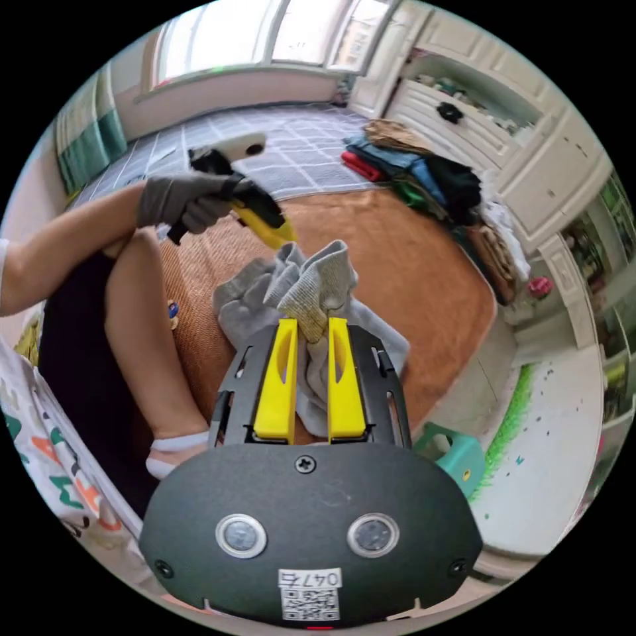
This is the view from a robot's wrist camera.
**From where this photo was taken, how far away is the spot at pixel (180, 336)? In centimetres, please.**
27.7 cm

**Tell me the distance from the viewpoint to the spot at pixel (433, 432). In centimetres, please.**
73.1 cm

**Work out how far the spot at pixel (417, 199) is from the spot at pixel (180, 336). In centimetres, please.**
81.9 cm

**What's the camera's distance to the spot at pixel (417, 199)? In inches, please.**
21.1 in

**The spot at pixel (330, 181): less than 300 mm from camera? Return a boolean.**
false

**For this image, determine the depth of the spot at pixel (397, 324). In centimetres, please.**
37.9 cm

